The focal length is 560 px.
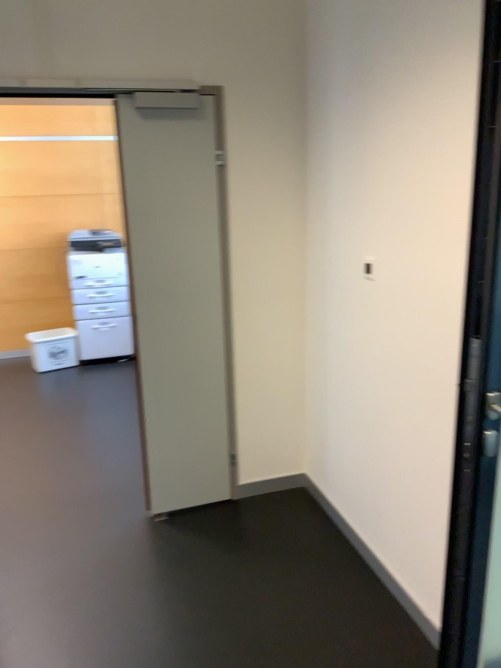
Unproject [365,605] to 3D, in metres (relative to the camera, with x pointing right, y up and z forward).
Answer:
(0.45, -1.08, 2.16)

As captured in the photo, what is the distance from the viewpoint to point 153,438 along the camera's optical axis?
2744 millimetres

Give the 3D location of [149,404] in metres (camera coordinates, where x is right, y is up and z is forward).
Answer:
(-0.49, -0.38, 2.71)

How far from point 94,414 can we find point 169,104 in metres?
2.49

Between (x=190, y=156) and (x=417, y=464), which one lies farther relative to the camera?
(x=190, y=156)

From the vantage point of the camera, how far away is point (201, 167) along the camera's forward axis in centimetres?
253

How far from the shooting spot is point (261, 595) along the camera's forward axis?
2246 millimetres

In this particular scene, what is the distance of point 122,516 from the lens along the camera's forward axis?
2.83 m

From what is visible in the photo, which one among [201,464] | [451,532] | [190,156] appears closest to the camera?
[451,532]

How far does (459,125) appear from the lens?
5.14 ft

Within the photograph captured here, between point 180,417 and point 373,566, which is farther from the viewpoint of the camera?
point 180,417

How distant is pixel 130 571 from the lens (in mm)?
2416

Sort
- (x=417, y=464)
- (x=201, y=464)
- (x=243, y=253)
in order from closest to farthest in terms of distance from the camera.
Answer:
(x=417, y=464)
(x=243, y=253)
(x=201, y=464)

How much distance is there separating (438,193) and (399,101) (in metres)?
0.38

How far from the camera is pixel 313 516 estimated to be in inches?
109

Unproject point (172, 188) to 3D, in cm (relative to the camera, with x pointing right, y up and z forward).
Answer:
(-35, 63, 251)

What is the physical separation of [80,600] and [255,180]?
1.98 meters

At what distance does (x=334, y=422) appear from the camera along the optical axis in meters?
2.63

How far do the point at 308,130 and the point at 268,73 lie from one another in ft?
1.01

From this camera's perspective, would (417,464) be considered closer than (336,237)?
Yes

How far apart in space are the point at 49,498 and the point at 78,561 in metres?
0.61

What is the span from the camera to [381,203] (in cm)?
202

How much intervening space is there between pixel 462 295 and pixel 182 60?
1612 mm
